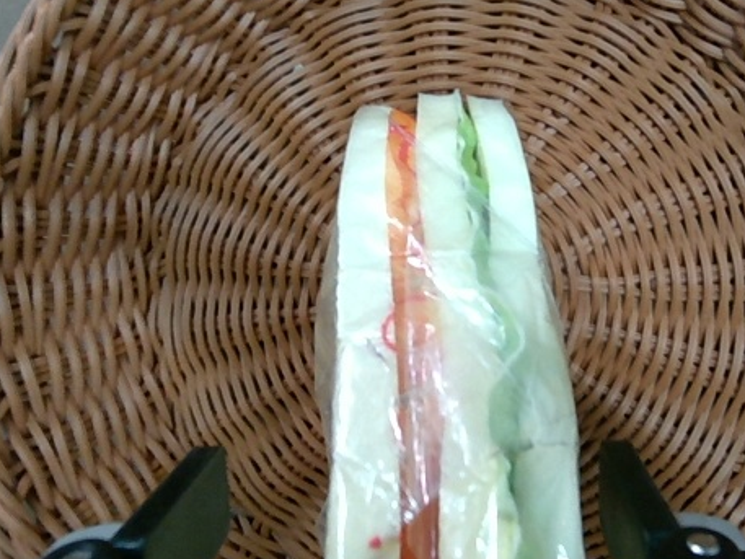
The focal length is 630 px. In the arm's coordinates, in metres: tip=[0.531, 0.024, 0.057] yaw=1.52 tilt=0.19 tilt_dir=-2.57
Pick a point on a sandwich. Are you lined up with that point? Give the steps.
Sandwich: at (444, 359)
Going straight down, the gripper lands at: (409, 423)
Offset right in the picture ≈ 0.014 m
Offset up in the picture ≈ 0.025 m
Picture right, in the arm's axes = (cos(yaw), sin(yaw)) = (cos(1.52), sin(1.52)) = (0.051, 0.999)
Picture up, in the arm's axes = (-sin(yaw), cos(yaw)) = (-0.999, 0.051)
Move = offset right · picture right + offset up · picture up = 0.014 · (0.051, 0.999) + 0.025 · (-0.999, 0.051) = (-0.024, 0.015) m
Target = tip + move = (0.531, 0.024) + (-0.024, 0.015) = (0.507, 0.039) m
Length of the move = √((-0.024)² + 0.015²) = 0.028 m
Lined up (within 0.02 m)? 0.028 ≥ 0.02, so no
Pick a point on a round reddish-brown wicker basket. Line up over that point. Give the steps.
Round reddish-brown wicker basket: at (176, 147)
Going straight down, the gripper lands at: (409, 423)
Offset right in the picture ≈ -0.090 m
Offset up in the picture ≈ 0.079 m
Picture right, in the arm's axes = (cos(yaw), sin(yaw)) = (cos(1.52), sin(1.52)) = (0.051, 0.999)
Picture up, in the arm's axes = (-sin(yaw), cos(yaw)) = (-0.999, 0.051)
Move = offset right · picture right + offset up · picture up = -0.090 · (0.051, 0.999) + 0.079 · (-0.999, 0.051) = (-0.084, -0.086) m
Target = tip + move = (0.531, 0.024) + (-0.084, -0.086) = (0.447, -0.062) m
Length of the move = √((-0.084)² + (-0.086)²) = 0.120 m
Lined up before moving (within 0.02 m)? 0.120 ≥ 0.02, so no
